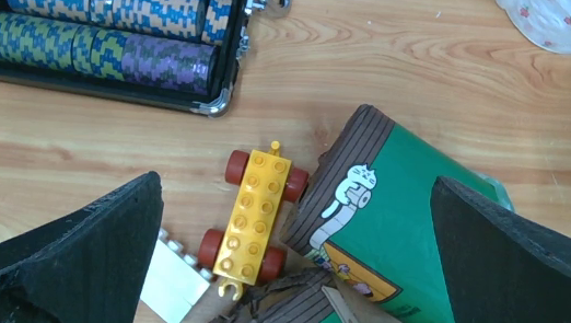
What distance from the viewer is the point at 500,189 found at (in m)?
0.325

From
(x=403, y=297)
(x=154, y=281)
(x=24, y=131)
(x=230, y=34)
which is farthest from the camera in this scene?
(x=24, y=131)

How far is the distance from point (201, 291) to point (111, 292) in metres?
0.241

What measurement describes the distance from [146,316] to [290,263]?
0.380ft

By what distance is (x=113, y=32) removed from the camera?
1.192ft

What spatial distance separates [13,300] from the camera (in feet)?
0.234

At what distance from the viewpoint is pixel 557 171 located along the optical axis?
15.50 inches

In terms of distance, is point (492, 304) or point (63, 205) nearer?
point (492, 304)

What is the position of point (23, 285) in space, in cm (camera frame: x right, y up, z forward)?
(-4.0, -1.9, 7.4)

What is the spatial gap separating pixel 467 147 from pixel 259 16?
8.39 inches

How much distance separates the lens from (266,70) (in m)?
0.405

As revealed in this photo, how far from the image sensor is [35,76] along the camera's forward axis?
0.369m

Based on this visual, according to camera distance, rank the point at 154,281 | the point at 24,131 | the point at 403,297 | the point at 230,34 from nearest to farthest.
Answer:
the point at 403,297, the point at 154,281, the point at 230,34, the point at 24,131

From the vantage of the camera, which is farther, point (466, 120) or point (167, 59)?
point (466, 120)

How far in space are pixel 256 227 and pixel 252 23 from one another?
0.180m

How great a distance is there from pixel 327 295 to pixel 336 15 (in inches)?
9.72

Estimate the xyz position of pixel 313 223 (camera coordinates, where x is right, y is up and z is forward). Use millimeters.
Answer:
(17, -37, 290)

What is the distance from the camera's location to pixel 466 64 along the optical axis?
0.410 m

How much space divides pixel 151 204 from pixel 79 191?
274mm

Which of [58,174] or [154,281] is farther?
[58,174]

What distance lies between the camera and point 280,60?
0.407 meters

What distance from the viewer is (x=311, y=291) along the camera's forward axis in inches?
11.22

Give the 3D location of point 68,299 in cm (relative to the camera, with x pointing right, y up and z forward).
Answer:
(-4.0, -2.5, 8.9)
